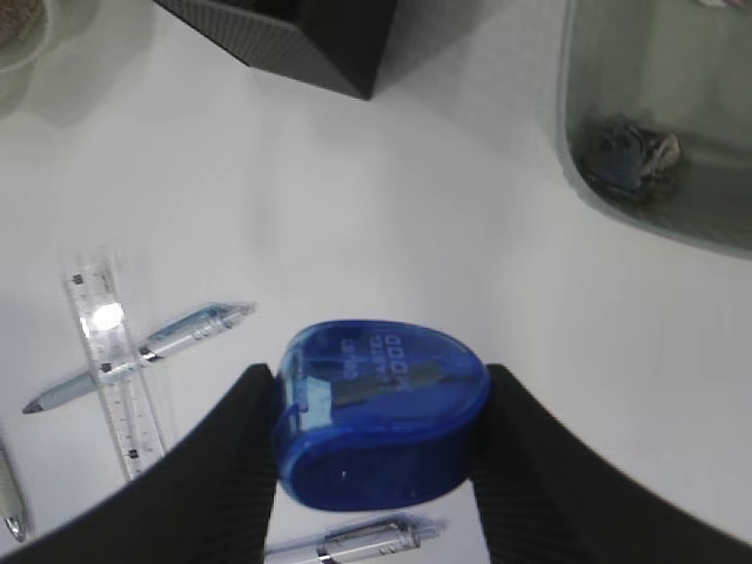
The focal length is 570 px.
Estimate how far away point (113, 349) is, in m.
0.33
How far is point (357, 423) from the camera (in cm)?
9.6
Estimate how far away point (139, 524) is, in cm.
6.7
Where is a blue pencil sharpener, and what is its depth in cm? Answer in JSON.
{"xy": [380, 414], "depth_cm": 9.8}
